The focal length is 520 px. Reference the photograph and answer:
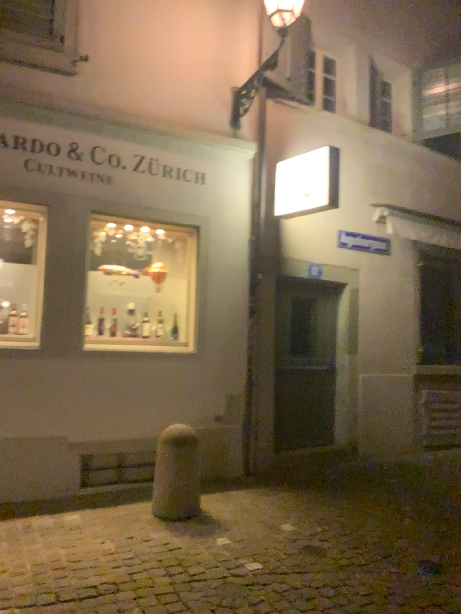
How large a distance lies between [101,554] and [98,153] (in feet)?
10.9

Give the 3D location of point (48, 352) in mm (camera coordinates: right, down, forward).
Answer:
(-1573, 454, 4473)

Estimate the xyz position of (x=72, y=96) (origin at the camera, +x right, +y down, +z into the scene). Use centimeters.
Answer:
(-138, -179, 453)

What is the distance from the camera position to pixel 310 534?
12.5ft

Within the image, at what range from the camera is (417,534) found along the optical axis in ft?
12.8

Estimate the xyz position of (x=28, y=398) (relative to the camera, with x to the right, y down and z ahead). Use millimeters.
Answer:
(-1690, 824, 4344)

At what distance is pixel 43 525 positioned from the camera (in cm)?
374

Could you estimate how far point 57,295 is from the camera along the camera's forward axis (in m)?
4.55

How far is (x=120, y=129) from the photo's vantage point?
4.84 meters

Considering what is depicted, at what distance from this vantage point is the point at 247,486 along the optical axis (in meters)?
4.88

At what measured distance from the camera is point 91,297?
4805 mm

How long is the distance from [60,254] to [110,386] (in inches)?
49.6

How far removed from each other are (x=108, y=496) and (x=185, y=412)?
1008 mm

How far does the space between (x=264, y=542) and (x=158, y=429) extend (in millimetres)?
1584

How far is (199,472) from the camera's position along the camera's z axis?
488cm

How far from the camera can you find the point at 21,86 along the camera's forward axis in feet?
14.2

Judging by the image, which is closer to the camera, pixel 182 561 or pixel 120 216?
pixel 182 561

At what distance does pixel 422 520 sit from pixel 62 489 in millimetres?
3015

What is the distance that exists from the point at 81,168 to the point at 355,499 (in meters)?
3.85
